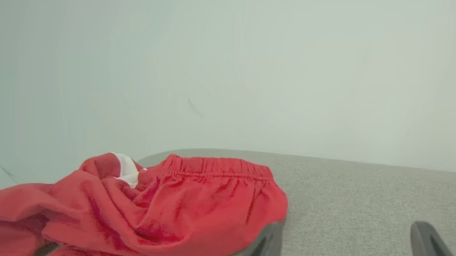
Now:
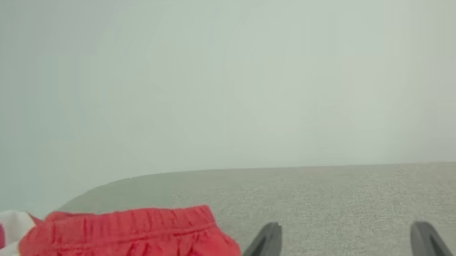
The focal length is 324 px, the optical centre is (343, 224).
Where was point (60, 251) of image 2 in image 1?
[184, 176]
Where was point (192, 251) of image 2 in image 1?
[261, 191]
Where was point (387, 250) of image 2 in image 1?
[387, 216]
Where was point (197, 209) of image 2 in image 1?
[264, 167]
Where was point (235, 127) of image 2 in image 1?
[276, 121]
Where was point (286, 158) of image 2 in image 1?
[313, 152]
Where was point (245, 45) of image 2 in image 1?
[296, 56]
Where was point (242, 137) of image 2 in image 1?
[280, 130]
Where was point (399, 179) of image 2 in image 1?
[404, 176]
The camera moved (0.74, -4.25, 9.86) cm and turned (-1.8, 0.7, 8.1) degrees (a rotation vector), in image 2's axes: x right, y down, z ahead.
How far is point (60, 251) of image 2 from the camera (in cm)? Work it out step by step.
Match in image 1: (184, 176)
Lens distortion: too large to triangulate
Depth ≈ 16.3 cm
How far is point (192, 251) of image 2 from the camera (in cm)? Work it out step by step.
Match in image 1: (261, 191)
Lens distortion: small
Corrected for the turn = (261, 191) rotated by (1.8, -0.7, -8.1) degrees = (252, 193)
Parallax in x = 252 - 192 = 60 px
Pixels from centre = 252 - 343 = -91 px
Depth = (focal length × move right - pixels from centre × move ahead) / parallax = (324 × 0.74 - (-91) × 9.86) / 60 = (239.76 - (-897.26)) / 60 = 1137.02 / 60 = 19.0 cm
